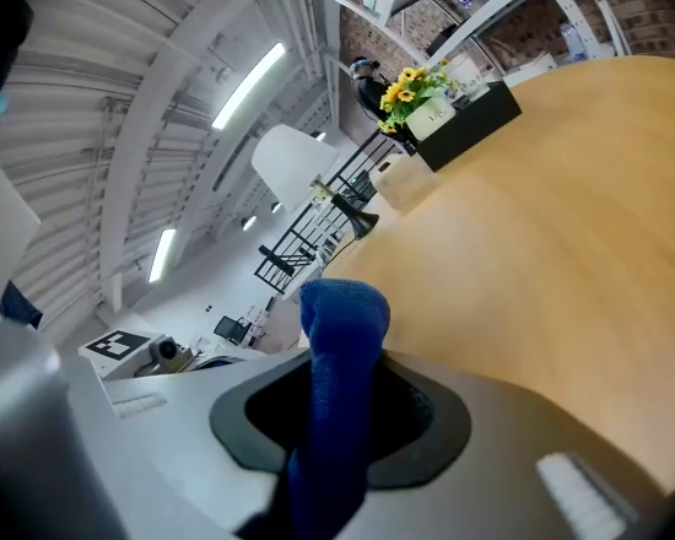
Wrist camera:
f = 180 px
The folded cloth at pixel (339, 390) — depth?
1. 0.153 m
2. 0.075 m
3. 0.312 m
2. 0.075 m
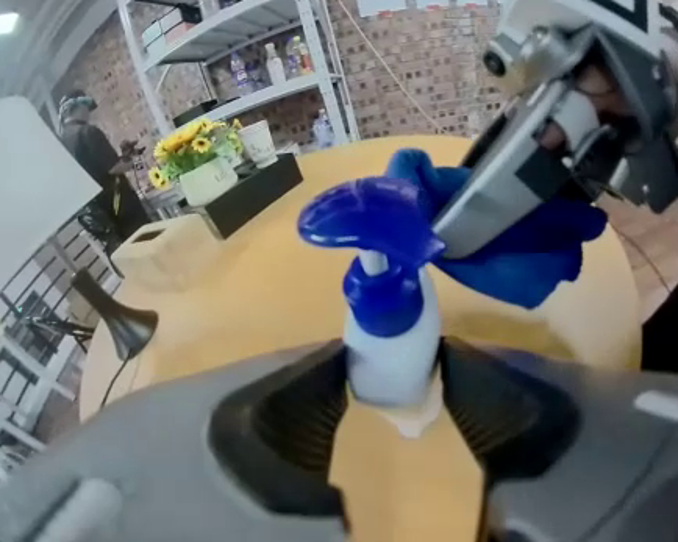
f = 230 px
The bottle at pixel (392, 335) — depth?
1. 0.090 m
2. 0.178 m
1. 0.090 m
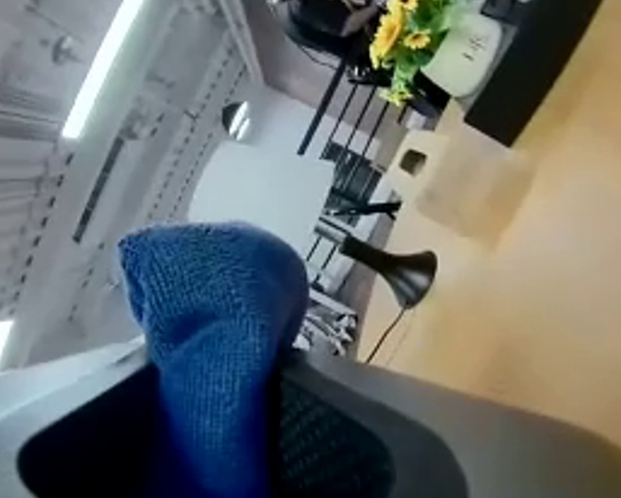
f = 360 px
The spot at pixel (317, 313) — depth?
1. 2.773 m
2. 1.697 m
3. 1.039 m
1. 2.773 m
